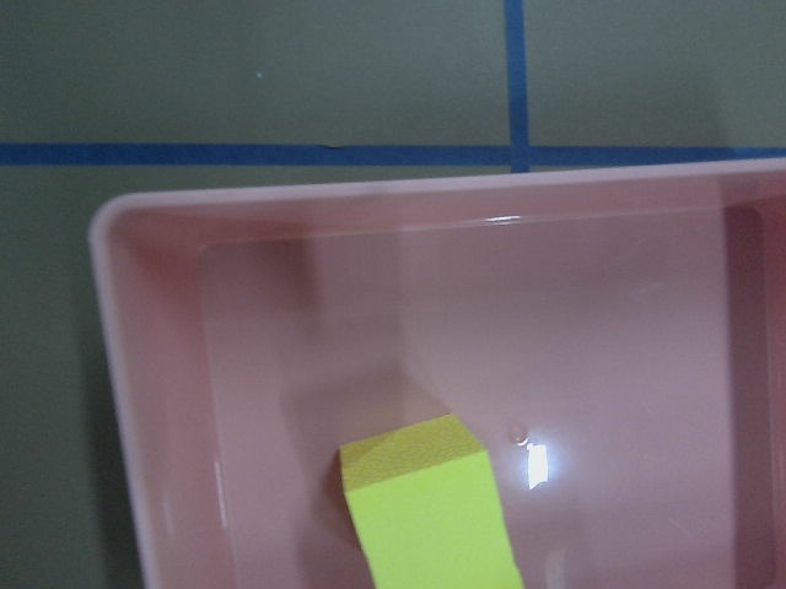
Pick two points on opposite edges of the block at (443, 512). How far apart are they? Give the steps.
Real size ≈ 5.7 cm
Opposite edges: (358, 535), (498, 498)
Size in pixels = √((498 - 358)² + (535 - 498)²) = 145 px
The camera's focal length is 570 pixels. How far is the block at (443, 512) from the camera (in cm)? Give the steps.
Depth = focal length × real size / size in pixels = 570 × 5.7 / 145 = 22.4 cm
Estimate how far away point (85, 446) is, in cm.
26.7
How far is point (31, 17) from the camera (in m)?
0.250
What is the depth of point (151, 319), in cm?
21.5
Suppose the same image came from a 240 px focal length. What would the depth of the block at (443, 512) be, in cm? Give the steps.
Depth = focal length × real size / size in pixels = 240 × 5.7 / 145 = 9.4 cm
